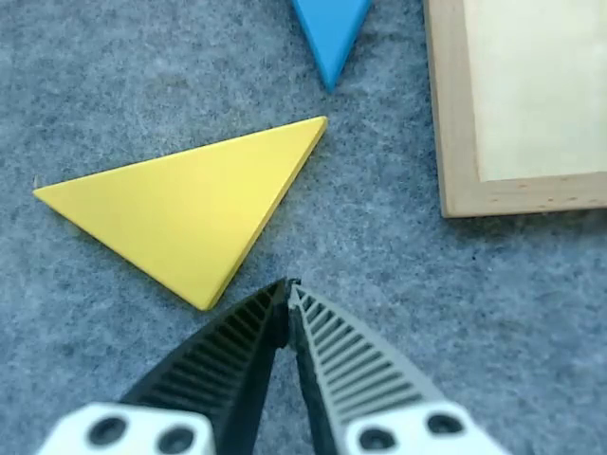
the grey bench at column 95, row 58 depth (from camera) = 140 mm
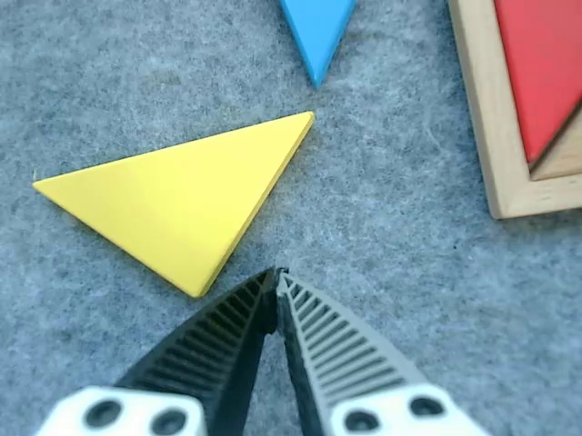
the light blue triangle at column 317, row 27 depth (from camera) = 124 mm
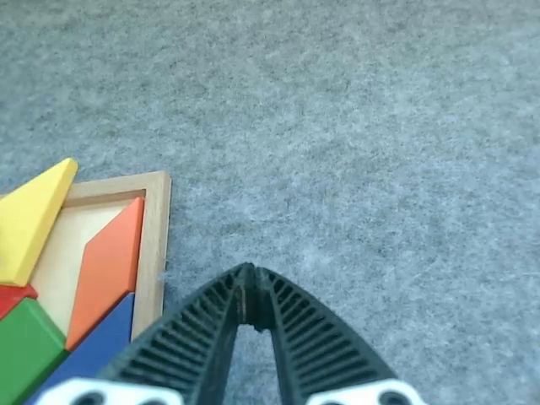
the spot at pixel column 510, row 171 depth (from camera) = 181 mm
